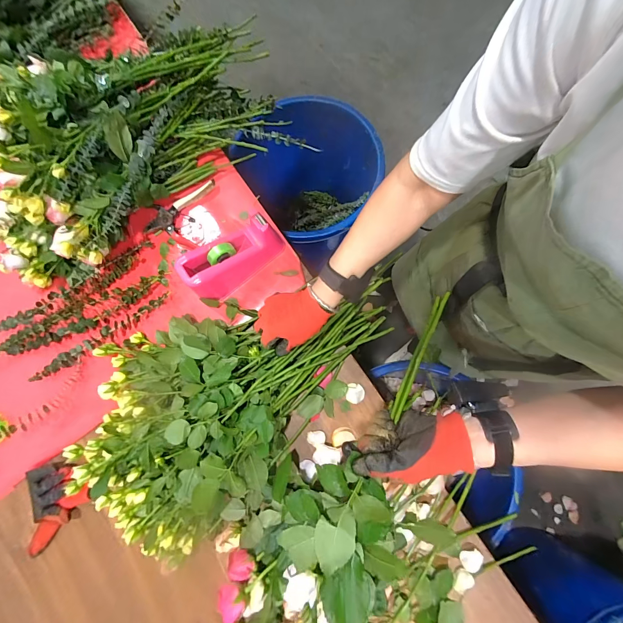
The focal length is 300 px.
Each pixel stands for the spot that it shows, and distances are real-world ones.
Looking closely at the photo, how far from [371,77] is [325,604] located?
1966 mm

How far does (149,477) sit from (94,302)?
1.228 feet

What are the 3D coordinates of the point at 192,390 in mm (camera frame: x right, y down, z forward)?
(-206, 136, 514)

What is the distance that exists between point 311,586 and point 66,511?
500 mm

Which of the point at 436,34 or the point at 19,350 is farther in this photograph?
the point at 436,34

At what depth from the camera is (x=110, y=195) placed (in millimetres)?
568

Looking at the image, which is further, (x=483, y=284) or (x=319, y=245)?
(x=319, y=245)

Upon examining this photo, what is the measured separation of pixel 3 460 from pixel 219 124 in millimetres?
820

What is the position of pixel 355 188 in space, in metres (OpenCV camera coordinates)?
(0.173, -0.490, 1.181)

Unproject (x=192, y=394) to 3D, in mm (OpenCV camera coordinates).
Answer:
(-202, 142, 508)

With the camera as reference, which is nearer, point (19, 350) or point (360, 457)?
point (360, 457)

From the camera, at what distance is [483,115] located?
0.238 metres

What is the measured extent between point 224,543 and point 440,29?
216.9 cm

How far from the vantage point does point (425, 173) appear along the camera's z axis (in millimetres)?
330

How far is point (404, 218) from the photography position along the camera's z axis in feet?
1.274

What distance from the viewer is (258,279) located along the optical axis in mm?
629

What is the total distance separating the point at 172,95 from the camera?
59.8 centimetres

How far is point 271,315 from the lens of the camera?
0.492 metres

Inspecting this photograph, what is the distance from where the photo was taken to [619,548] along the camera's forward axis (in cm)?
121.0

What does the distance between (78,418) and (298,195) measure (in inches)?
45.33

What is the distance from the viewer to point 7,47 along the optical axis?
0.691 metres

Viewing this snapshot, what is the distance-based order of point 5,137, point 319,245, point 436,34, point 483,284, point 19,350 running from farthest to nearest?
point 436,34 > point 319,245 > point 19,350 > point 5,137 > point 483,284

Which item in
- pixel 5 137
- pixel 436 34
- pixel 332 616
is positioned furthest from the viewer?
pixel 436 34
